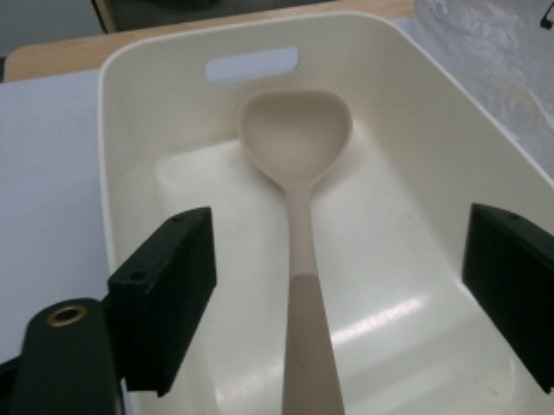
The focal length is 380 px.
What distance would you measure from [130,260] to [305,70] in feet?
0.822

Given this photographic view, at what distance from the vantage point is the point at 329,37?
0.904ft

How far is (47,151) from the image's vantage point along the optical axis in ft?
1.020

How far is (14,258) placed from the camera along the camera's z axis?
0.841 ft

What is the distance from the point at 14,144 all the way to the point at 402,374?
1.100ft

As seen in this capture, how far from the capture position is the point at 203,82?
0.898 ft

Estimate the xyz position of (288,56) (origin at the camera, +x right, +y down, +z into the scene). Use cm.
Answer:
(1.2, -16.0, 39.6)

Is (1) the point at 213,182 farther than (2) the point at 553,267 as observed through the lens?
Yes

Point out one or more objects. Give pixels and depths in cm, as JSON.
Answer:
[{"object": "spoon handle", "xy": [307, 329], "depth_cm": 14.8}]

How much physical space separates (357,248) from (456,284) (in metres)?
0.069

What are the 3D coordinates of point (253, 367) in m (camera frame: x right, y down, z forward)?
(-0.013, 0.092, 0.215)

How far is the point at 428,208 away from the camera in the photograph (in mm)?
268

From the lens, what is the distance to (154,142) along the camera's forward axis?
0.939ft

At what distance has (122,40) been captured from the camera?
441 mm

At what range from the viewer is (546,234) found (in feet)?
0.259

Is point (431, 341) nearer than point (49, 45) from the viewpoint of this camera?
Yes

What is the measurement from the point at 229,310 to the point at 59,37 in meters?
1.424
